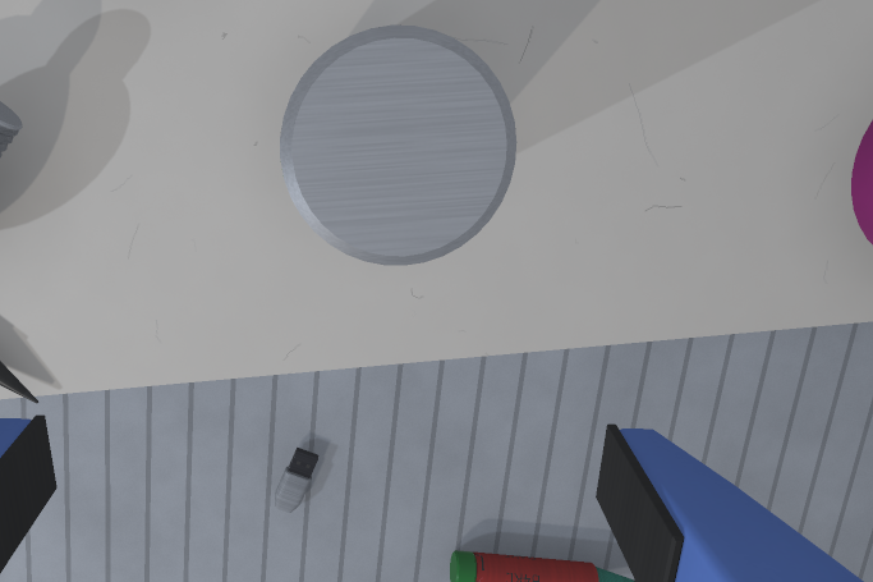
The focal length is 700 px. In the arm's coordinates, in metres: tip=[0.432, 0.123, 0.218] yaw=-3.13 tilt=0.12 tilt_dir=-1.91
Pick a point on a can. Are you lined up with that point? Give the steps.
Can: at (398, 145)
Going straight down, the gripper lands at: (333, 230)
Gap right in the image ≈ 0.020 m
Gap up in the image ≈ 0.047 m
Image right, in the arm's axes = (cos(yaw), sin(yaw)) = (cos(-3.13), sin(-3.13)) = (-1.000, -0.012)
Image up, in the arm's axes = (-sin(yaw), cos(yaw)) = (0.012, -1.000)
Move = gap right * image right + gap up * image up = 0.020 * (-1.000, -0.012) + 0.047 * (0.012, -1.000) = (-0.019, -0.047) m
Target = tip + move = (0.432, 0.123) + (-0.019, -0.047) = (0.413, 0.076) m
Distance to move = sqrt((-0.019)^2 + (-0.047)^2) = 0.051 m
Lined up (within 0.02 m)? 0.051 >= 0.02, so no
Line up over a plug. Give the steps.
Plug: at (295, 480)
Going straight down, the gripper lands at: (333, 230)
Gap right in the image ≈ -0.019 m
Gap up in the image ≈ -0.127 m
Image right, in the arm's axes = (cos(yaw), sin(yaw)) = (cos(-3.13), sin(-3.13)) = (-1.000, -0.012)
Image up, in the arm's axes = (-sin(yaw), cos(yaw)) = (0.012, -1.000)
Move = gap right * image right + gap up * image up = -0.019 * (-1.000, -0.012) + (-0.127) * (0.012, -1.000) = (0.017, 0.127) m
Target = tip + move = (0.432, 0.123) + (0.017, 0.127) = (0.449, 0.250) m
Distance to move = sqrt(0.017^2 + 0.127^2) = 0.128 m
Lined up already (within 0.02 m)? 0.128 >= 0.02, so no
